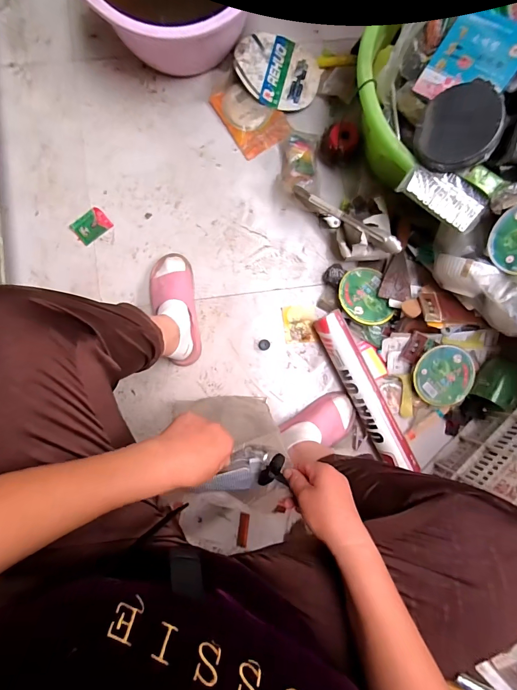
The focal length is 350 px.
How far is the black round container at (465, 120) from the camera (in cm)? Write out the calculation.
Edge pixels: (459, 83), (459, 171)
Physical size ≈ 15.3 cm
Size in pixels = 171 - 83 = 88 px
Depth = focal length × physical size / size in pixels = 350 × 15.3 / 88 = 60.9 cm
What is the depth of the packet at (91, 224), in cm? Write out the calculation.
Edge pixels: (76, 237), (105, 215)
Physical size ≈ 8.4 cm
Size in pixels = √((105 - 76)² + (237 - 215)²) = 36 px
Depth = focal length × physical size / size in pixels = 350 × 8.4 / 36 = 81.7 cm
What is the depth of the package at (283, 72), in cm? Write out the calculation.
Edge pixels: (234, 71), (322, 71)
Physical size ≈ 20.6 cm
Size in pixels = 322 - 234 = 88 px
Depth = focal length × physical size / size in pixels = 350 × 20.6 / 88 = 81.9 cm
